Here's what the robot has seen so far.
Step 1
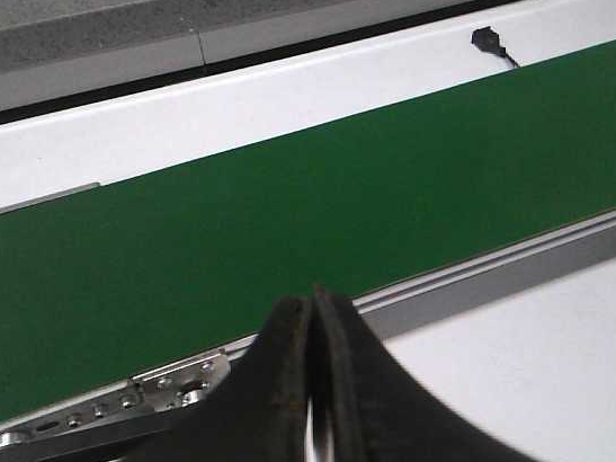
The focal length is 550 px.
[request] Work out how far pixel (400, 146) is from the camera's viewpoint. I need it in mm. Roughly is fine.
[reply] roughly 404mm
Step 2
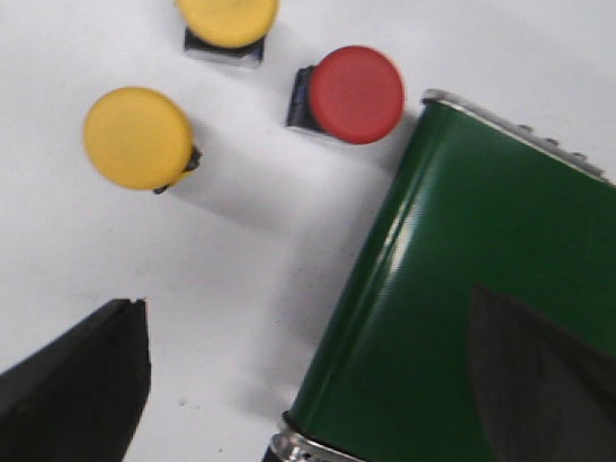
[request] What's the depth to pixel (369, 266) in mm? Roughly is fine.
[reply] roughly 231mm
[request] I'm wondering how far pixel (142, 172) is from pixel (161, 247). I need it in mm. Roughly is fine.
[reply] roughly 85mm
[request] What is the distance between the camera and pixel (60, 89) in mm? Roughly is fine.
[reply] roughly 264mm
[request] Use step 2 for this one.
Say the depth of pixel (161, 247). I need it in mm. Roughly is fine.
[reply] roughly 281mm
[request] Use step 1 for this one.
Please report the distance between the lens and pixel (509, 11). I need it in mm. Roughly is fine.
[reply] roughly 612mm
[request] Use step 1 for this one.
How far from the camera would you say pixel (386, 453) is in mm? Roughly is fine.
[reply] roughly 65mm
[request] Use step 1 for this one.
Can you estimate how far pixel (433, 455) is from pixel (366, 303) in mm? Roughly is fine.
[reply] roughly 273mm
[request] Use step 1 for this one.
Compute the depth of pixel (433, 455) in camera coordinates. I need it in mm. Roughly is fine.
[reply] roughly 65mm
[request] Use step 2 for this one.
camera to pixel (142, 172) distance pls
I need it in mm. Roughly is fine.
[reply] roughly 203mm
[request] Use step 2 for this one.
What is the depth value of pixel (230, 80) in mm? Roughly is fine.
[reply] roughly 276mm
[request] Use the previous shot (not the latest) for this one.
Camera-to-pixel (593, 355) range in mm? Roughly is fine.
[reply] roughly 375mm
